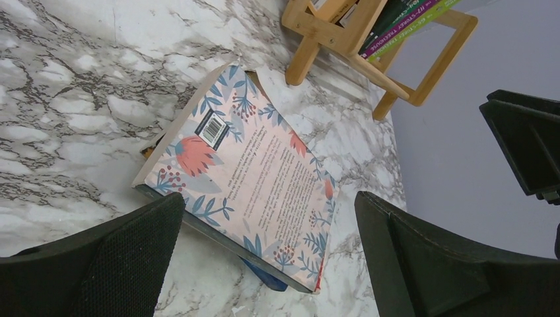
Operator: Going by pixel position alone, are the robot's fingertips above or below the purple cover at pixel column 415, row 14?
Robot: below
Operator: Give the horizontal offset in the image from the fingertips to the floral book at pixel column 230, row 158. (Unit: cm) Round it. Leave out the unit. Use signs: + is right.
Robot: -4
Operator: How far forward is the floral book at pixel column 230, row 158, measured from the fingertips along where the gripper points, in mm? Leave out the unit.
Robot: 72
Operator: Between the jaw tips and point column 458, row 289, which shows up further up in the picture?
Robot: the jaw tips
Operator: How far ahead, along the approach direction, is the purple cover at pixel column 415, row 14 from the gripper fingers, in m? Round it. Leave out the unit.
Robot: 0.37
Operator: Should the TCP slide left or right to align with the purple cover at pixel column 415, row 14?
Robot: right
